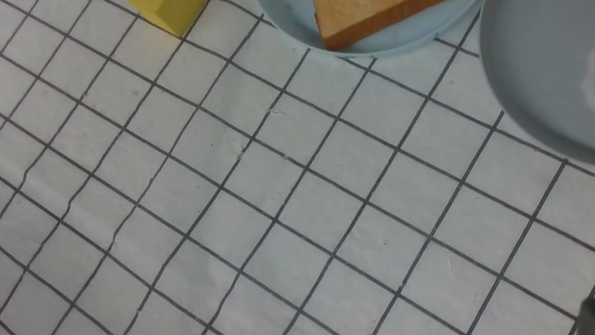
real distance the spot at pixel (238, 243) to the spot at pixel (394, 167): 11.5 cm
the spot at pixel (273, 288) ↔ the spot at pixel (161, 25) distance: 22.1 cm
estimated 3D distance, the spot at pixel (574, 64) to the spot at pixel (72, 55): 37.9 cm
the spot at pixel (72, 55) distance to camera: 54.1 cm
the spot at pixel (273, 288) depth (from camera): 41.8 cm
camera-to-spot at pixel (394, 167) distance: 41.6 cm
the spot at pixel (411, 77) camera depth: 43.2 cm
